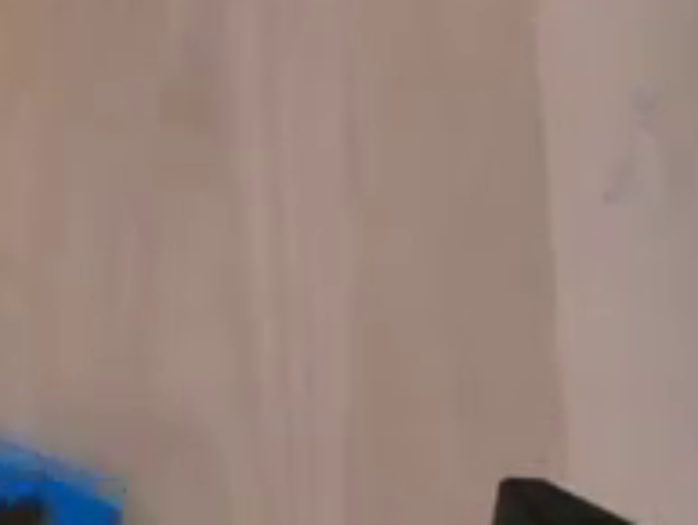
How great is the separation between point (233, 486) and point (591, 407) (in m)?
0.081

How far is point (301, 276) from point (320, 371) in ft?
0.077

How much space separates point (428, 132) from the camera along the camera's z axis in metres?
0.291

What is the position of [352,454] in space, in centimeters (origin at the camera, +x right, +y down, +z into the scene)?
(0.0, 4.3, 26.3)

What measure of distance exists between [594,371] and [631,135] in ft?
0.192

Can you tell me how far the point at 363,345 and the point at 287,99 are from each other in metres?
0.067

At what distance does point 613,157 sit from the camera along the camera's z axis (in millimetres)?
288

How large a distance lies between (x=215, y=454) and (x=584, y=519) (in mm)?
174

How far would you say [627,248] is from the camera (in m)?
0.280

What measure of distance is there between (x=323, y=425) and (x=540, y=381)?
1.93 inches

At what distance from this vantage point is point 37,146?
0.292 metres

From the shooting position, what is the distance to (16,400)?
10.54 inches

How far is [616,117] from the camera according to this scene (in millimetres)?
292

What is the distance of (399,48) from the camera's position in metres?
0.300

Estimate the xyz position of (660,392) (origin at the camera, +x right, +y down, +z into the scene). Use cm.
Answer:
(6.6, 2.9, 26.8)

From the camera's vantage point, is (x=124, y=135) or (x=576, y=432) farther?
(x=124, y=135)

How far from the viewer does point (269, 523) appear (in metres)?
0.258

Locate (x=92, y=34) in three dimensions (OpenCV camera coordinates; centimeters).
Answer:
(-6.8, -6.0, 30.3)

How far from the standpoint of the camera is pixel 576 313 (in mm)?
275
